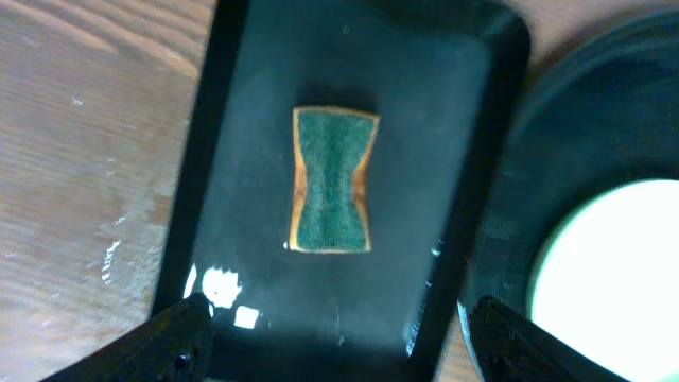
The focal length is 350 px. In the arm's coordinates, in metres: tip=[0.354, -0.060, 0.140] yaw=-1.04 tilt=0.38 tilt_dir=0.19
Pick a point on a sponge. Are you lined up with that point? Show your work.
Sponge: at (334, 180)
Going straight down, the gripper lands at: (315, 224)
Gap right in the image ≈ 0.013 m
Gap up in the image ≈ 0.027 m
Image right, in the arm's axes = (cos(yaw), sin(yaw)) = (cos(-1.04), sin(-1.04)) = (0.506, -0.862)
Image up, in the arm's axes = (-sin(yaw), cos(yaw)) = (0.862, 0.506)
Move = gap right · image right + gap up · image up = 0.013 · (0.506, -0.862) + 0.027 · (0.862, 0.506) = (0.030, 0.002) m
Target = tip + move = (0.354, -0.060) + (0.030, 0.002) = (0.384, -0.058) m
Distance to move = √(0.030² + 0.002²) = 0.030 m
Lined up (within 0.02 m)? 0.030 ≥ 0.02, so no
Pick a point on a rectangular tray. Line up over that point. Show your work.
Rectangular tray: at (424, 118)
Going straight down, the gripper lands at: (315, 224)
Gap right in the image ≈ 0.080 m
Gap up in the image ≈ 0.070 m
Image right, in the arm's axes = (cos(yaw), sin(yaw)) = (cos(-1.04), sin(-1.04)) = (0.506, -0.862)
Image up, in the arm's axes = (-sin(yaw), cos(yaw)) = (0.862, 0.506)
Move = gap right · image right + gap up · image up = 0.080 · (0.506, -0.862) + 0.070 · (0.862, 0.506) = (0.101, -0.034) m
Target = tip + move = (0.354, -0.060) + (0.101, -0.034) = (0.455, -0.094) m
Distance to move = √(0.101² + (-0.034)²) = 0.107 m
Already lined up (within 0.02 m)? 0.107 ≥ 0.02, so no
